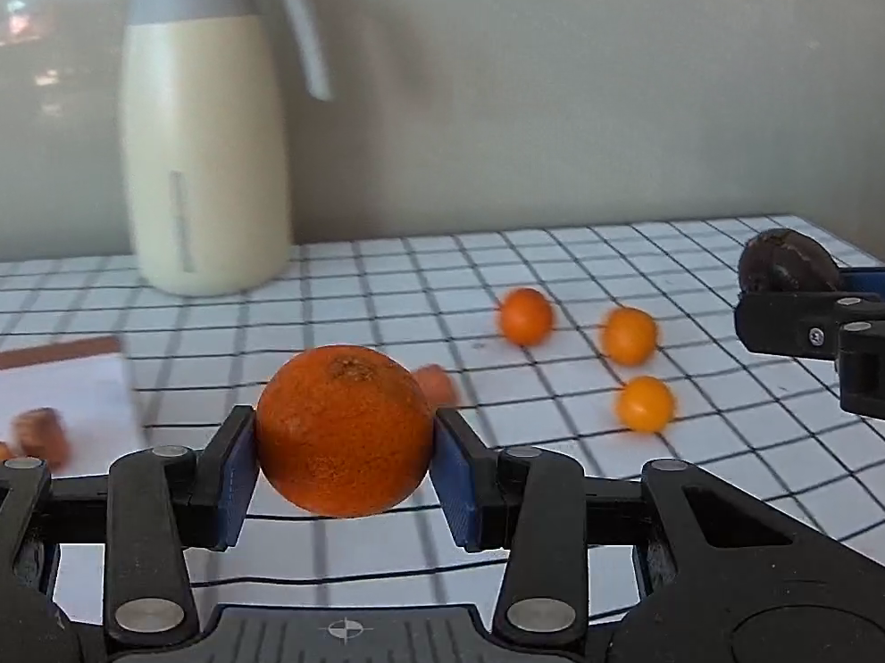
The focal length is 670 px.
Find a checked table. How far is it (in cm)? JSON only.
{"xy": [814, 467], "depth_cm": 29.0}
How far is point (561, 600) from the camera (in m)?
0.063
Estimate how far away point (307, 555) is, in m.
0.276
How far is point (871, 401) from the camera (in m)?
0.111
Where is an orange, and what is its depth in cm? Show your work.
Position in the image: (345, 429)
Endpoints: (254, 409), (431, 454)
Size in pixels = sqrt((431 - 254)^2 + (454 - 409)^2) = 183 px
Physical size ≈ 3.8 cm
Distance from the camera = focal length * physical size / size in pixels = 670 * 3.8 / 183 = 13.9 cm
